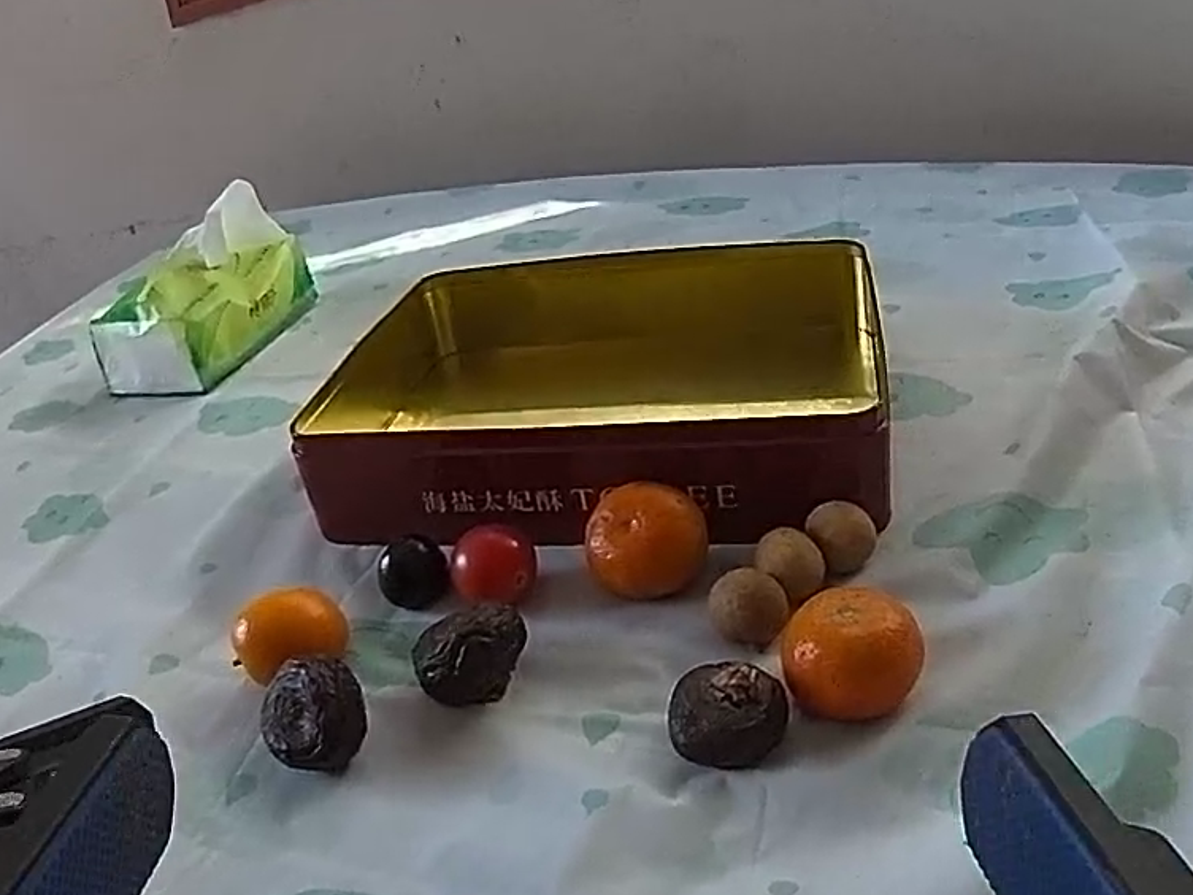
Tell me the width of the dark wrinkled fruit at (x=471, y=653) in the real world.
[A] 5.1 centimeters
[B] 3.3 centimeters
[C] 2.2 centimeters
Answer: B
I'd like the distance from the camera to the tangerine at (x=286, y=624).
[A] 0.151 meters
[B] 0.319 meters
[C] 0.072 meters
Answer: B
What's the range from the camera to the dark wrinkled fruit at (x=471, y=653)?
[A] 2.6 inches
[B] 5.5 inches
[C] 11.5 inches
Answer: C
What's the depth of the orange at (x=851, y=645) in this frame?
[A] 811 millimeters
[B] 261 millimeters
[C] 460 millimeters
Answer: B
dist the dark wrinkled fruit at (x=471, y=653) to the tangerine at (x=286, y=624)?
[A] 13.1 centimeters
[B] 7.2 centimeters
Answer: B
